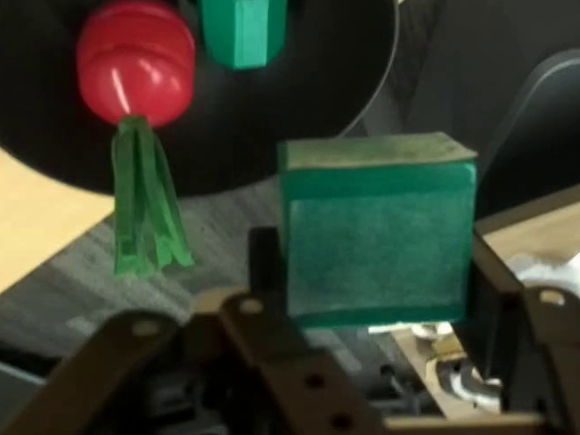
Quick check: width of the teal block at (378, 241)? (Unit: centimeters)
Roughly 4.4 cm
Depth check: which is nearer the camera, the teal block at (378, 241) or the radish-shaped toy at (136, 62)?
The teal block
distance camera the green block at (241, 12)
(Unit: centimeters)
Roughly 27.5 cm
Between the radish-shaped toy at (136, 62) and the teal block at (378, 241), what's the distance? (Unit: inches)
Roughly 6.6 in
